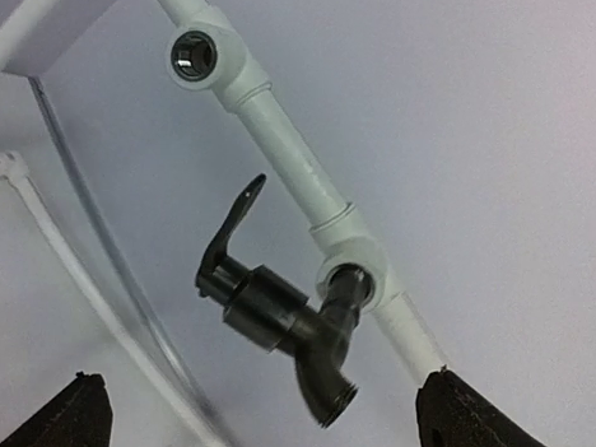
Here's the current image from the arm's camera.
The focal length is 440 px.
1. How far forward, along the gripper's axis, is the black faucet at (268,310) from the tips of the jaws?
63 millimeters
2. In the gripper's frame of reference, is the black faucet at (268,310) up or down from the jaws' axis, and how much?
down 30 millimeters
